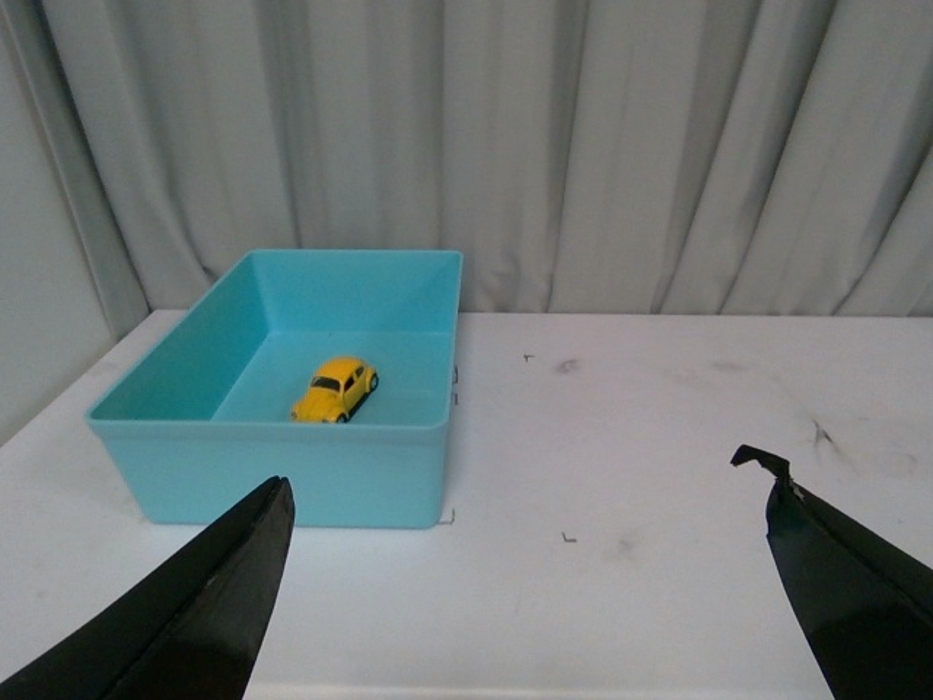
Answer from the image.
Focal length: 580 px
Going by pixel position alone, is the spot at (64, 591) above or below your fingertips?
below
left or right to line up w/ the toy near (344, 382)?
left
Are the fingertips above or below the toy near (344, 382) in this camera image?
below
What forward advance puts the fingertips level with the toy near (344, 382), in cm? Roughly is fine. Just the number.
35
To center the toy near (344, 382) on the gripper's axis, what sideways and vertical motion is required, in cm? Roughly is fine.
11 left / 20 down
